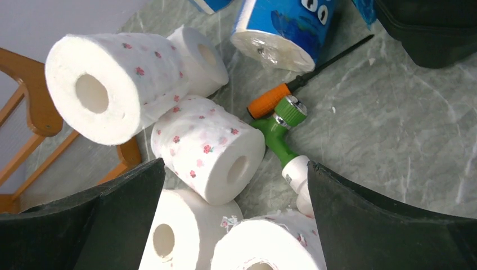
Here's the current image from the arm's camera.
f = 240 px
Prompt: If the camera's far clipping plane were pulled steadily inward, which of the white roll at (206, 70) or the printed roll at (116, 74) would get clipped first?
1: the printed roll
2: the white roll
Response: 2

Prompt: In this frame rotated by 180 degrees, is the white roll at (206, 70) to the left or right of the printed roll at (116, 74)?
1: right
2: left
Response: 2

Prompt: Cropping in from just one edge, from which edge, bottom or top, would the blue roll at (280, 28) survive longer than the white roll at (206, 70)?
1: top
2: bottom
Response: 2

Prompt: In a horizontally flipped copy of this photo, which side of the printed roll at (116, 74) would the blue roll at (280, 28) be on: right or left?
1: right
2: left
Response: 2

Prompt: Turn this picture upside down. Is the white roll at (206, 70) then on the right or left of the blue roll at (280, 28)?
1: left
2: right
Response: 2

